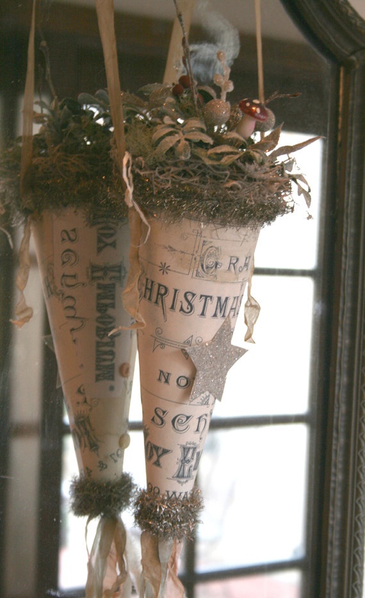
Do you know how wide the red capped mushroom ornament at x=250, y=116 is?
19 mm

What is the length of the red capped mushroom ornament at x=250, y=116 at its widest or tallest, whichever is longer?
28 mm

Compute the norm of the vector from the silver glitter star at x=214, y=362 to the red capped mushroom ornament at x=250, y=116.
180 mm

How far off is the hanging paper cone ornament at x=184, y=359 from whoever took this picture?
630 mm

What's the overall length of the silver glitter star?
68 mm

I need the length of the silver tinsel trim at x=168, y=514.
48 mm

